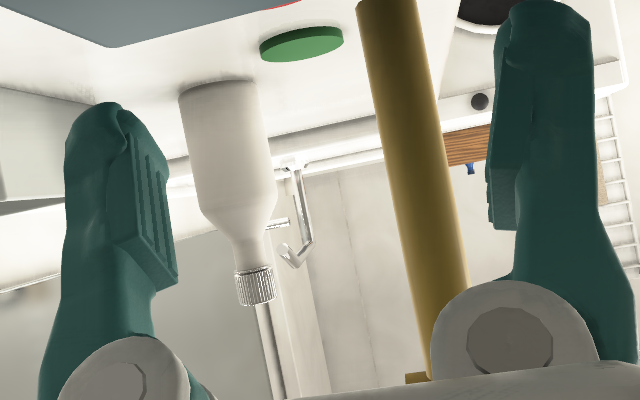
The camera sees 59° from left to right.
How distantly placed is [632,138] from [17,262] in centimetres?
318.4

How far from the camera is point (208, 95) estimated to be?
43.8 centimetres

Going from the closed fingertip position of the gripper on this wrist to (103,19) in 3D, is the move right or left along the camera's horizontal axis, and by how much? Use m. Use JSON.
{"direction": "left", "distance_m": 0.051}

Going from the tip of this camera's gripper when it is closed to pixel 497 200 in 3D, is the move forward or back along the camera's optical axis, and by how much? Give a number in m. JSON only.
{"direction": "back", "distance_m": 0.032}

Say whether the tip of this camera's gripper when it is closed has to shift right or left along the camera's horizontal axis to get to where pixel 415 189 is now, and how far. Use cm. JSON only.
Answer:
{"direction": "right", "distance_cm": 2.5}

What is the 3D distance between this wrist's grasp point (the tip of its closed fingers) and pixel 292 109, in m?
0.550

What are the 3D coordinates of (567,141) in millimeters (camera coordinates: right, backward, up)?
(37, -85, 9)

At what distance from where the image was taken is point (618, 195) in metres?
3.111

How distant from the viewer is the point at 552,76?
0.093m

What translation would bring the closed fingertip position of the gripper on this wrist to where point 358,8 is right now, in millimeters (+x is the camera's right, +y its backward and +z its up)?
(11, -26, 27)

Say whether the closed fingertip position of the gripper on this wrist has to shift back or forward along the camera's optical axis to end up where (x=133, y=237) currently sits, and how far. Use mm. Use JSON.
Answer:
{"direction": "back", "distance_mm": 26}

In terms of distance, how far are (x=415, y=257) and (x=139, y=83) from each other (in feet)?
1.037

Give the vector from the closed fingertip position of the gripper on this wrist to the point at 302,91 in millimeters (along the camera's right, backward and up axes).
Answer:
(-16, -440, 85)

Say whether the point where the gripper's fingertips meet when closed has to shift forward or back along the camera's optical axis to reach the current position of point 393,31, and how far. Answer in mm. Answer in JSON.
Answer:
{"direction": "forward", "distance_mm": 21}

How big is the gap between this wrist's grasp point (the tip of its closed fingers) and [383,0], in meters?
0.038

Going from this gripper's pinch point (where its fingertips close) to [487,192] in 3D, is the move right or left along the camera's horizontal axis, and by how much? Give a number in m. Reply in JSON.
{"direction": "right", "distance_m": 0.027}

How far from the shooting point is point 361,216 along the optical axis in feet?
11.553

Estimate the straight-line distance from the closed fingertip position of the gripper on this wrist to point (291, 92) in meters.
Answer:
0.442

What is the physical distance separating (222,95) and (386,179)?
10.113 feet

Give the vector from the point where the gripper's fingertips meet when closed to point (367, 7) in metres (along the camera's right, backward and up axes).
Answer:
(0.013, -0.023, 0.027)
